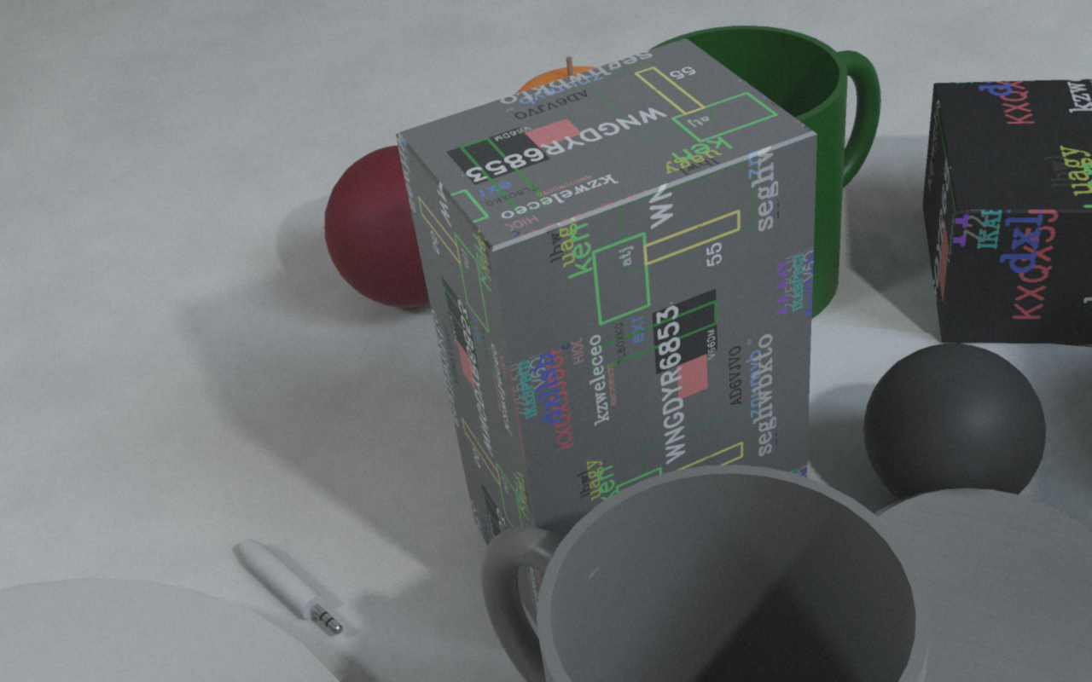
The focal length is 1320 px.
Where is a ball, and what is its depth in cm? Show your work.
Position in the image: (954, 423)
Opposite edges: (864, 424), (1043, 416)
Apparent span = sqrt((1043 - 864)**2 + (424 - 416)**2) = 179 px
Actual span ~ 5.5 cm
Depth = focal length * actual span / apparent span = 1320 * 5.5 / 179 = 40.6 cm
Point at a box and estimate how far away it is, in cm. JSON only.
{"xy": [617, 283], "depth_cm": 33.4}
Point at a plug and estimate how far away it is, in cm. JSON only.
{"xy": [287, 583], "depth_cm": 43.6}
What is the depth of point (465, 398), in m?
0.397
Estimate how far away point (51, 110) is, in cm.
73.5
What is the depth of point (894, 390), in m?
0.418
